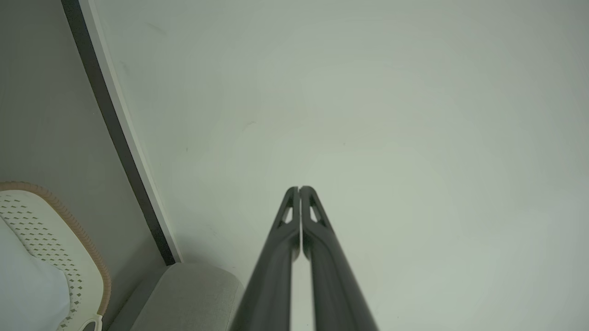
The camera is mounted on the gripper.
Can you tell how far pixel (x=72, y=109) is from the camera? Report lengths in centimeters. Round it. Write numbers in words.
Forty-eight centimetres
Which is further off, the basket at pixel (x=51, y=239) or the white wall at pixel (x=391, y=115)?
The white wall
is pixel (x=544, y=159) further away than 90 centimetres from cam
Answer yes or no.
No
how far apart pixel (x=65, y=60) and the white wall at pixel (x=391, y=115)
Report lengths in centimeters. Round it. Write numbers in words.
Seventy-four centimetres
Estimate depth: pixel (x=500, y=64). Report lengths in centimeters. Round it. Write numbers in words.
Forty-seven centimetres
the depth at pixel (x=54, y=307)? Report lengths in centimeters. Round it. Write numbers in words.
Thirty-seven centimetres
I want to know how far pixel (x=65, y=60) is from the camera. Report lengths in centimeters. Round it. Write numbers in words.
Forty-five centimetres
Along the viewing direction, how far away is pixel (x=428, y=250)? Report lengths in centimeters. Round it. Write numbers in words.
Seventy-seven centimetres
